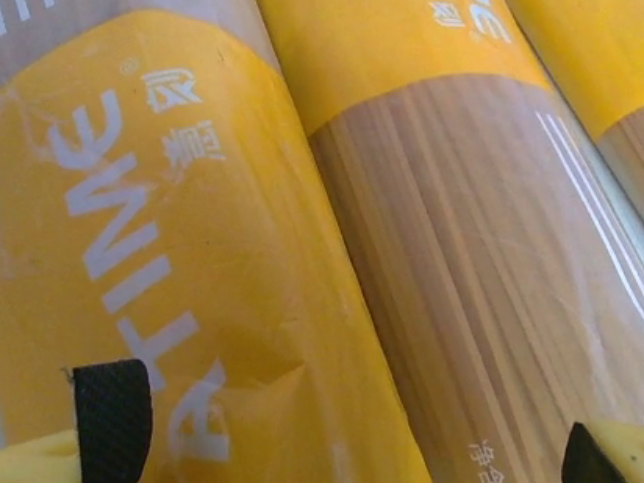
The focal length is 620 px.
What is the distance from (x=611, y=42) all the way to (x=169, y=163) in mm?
158

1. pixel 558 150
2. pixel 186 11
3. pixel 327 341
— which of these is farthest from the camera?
pixel 558 150

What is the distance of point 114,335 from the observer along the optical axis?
0.10 metres

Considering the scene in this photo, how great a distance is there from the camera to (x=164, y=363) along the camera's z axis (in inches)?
4.02

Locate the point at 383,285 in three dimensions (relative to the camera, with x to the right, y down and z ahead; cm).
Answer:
(1.4, 1.0, 13.9)

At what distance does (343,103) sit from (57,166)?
68 millimetres

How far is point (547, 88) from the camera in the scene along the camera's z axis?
6.86 inches

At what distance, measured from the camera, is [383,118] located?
0.484ft

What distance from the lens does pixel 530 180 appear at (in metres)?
0.14

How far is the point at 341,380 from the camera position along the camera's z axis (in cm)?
10.6

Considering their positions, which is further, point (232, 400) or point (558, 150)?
point (558, 150)

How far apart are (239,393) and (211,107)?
53mm

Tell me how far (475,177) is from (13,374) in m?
0.10

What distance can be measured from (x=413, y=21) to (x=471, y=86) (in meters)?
0.02

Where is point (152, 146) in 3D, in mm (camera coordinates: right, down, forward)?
(-31, -17, 113)

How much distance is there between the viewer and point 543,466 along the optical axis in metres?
0.12

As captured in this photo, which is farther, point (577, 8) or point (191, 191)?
point (577, 8)

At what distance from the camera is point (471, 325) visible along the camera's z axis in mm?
129

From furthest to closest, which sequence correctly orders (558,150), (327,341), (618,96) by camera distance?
1. (618,96)
2. (558,150)
3. (327,341)

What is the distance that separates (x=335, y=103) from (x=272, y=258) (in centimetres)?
5.9

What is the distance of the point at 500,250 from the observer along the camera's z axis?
0.14 metres

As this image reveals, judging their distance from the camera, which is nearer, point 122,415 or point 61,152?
point 122,415

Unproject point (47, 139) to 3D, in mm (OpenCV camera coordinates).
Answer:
(-52, -19, 118)
